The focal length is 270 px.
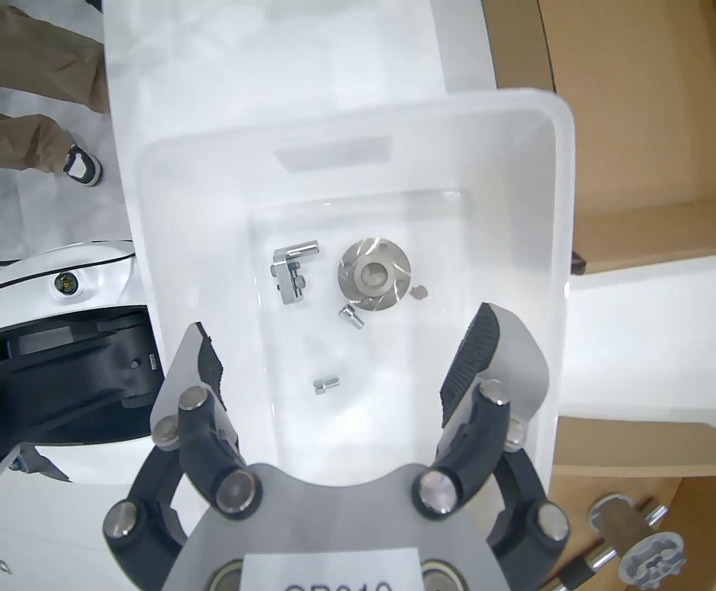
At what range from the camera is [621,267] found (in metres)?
0.132

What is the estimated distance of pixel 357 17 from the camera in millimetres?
187

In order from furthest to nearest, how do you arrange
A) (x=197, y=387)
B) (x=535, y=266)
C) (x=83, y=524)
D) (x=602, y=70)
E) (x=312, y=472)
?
(x=83, y=524) > (x=312, y=472) > (x=602, y=70) > (x=535, y=266) > (x=197, y=387)

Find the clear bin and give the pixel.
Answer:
[564, 235]

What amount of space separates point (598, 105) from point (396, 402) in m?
0.282

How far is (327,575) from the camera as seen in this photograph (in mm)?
44

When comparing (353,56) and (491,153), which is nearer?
(491,153)

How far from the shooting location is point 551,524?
0.194 feet

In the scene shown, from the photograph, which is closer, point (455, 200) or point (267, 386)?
point (455, 200)

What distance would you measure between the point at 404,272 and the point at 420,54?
164 millimetres

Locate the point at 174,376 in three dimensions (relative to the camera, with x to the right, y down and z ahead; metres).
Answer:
(-0.059, 0.029, 0.089)

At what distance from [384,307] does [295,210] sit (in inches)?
4.14

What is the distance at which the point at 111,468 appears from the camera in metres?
0.594

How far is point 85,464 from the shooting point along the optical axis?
1.958 feet

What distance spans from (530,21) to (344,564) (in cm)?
25.8

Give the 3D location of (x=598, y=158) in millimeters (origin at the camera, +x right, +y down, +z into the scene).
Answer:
(188, -100, 185)

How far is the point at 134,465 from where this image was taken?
0.585 meters

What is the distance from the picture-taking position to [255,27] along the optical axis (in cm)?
19.5
